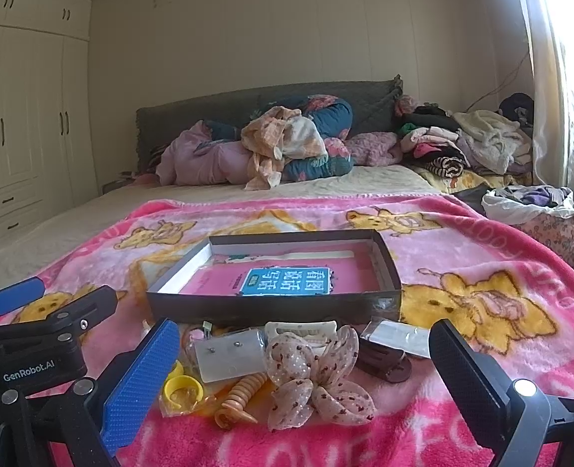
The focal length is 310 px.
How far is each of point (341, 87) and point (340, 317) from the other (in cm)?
220.5

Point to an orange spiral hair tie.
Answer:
(240,396)

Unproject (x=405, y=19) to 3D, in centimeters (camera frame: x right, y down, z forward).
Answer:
(95.2, -178.9, 194.6)

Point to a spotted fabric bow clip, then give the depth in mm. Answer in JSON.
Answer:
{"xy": [318, 376], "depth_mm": 238}

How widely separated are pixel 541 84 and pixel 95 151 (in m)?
3.78

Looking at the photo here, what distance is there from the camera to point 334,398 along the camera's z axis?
8.65 inches

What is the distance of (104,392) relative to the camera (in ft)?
0.22

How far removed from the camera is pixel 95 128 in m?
2.57

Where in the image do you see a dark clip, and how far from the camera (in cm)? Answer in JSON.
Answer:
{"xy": [383, 361], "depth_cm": 24.3}

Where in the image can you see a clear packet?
(228, 356)

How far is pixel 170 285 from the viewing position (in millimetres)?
406

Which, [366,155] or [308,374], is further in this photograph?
[366,155]

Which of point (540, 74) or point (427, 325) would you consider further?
point (540, 74)

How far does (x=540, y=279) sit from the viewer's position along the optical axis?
0.32 metres

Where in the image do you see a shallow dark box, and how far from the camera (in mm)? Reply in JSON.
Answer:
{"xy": [278, 306], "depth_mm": 320}

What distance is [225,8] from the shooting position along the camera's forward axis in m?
2.10

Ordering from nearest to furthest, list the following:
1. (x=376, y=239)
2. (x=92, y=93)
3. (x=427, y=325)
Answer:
(x=427, y=325)
(x=376, y=239)
(x=92, y=93)

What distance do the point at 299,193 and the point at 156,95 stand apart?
209.9cm

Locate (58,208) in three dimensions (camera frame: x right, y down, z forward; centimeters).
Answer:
(-210.5, -23.2, 222.8)

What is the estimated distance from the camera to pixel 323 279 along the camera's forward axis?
424 millimetres

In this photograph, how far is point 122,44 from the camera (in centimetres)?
227.9

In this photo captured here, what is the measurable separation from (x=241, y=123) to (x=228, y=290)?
199.4 cm
